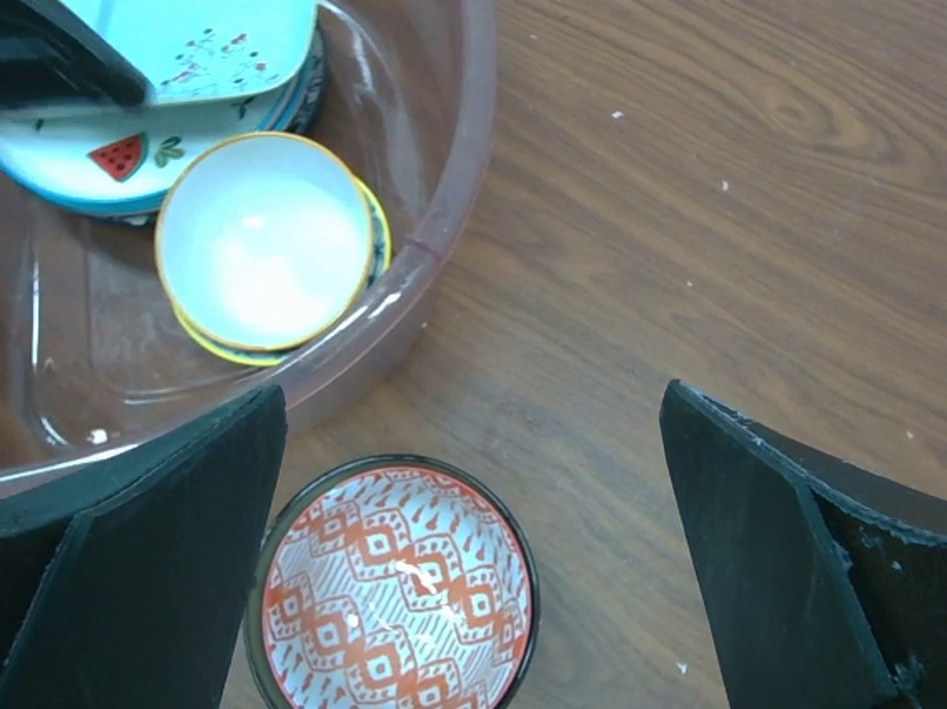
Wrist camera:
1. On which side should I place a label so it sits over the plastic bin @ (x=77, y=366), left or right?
left
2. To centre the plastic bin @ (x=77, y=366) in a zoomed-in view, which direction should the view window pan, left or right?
left
